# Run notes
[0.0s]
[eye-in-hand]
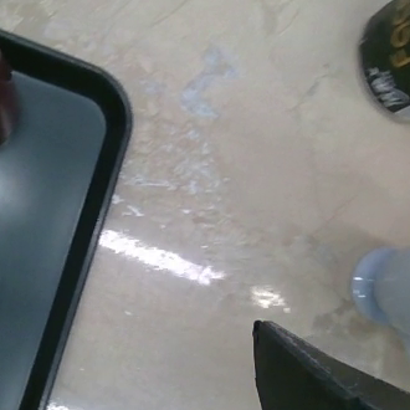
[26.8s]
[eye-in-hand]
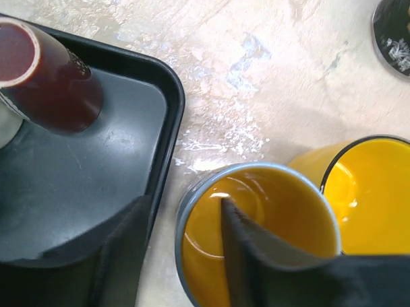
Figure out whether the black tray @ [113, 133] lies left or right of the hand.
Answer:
Left, I think.
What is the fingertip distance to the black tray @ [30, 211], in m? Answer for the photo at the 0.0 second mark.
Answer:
The fingertips are 0.212 meters from the black tray @ [30, 211].
